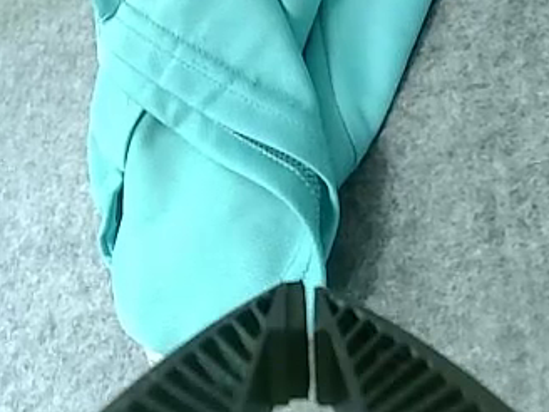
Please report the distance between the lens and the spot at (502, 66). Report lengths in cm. Around 22.7 cm
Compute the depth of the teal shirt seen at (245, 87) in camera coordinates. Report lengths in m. Around 0.253 m
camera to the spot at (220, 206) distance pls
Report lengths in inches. Around 9.8 in
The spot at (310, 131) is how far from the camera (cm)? Around 24.2 cm
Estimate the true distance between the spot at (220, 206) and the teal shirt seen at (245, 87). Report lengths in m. Around 0.041 m
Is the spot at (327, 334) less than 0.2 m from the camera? Yep
